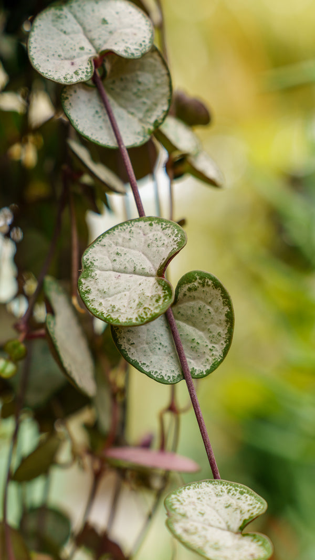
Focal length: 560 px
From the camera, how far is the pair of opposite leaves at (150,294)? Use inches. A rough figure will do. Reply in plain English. Seen from the camera, the pair of opposite leaves at (150,294) lies at a depth of 3 in.
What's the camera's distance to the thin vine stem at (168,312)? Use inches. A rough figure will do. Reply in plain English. In camera coordinates, the thin vine stem at (168,312) has a depth of 3 in.
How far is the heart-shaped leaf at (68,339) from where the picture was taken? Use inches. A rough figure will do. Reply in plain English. Measured from the camera, the heart-shaped leaf at (68,339) is 4 in away.
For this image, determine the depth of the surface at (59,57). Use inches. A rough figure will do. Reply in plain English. The depth of the surface at (59,57) is 4 in.
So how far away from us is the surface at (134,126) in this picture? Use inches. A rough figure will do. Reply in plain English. The distance between the lens and the surface at (134,126) is 4 in.
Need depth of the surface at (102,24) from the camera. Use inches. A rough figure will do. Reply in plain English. Relative to the camera, the surface at (102,24) sits at a depth of 4 in.
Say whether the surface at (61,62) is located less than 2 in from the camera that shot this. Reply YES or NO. NO
